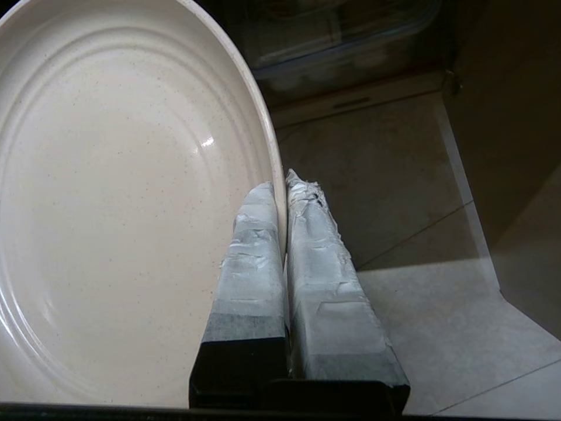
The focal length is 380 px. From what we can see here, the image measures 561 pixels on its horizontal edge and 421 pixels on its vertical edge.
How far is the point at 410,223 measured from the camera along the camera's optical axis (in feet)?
2.61

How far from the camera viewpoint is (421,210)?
30.89 inches

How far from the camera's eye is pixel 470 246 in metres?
0.77

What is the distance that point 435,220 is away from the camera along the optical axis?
78.2 cm

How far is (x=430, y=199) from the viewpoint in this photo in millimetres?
777

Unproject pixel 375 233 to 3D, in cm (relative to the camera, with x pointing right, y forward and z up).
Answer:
(19.8, 81.4, -4.8)

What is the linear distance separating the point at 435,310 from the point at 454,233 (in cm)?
16.8

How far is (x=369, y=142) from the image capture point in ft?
2.58

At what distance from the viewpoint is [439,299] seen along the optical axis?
0.80 meters

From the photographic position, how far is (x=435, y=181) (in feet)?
2.52

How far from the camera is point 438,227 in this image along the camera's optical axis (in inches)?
30.87

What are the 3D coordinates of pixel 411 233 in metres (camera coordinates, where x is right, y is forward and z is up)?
(0.268, 0.798, -0.046)

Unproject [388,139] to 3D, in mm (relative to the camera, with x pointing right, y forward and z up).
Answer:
(216, 776, 143)
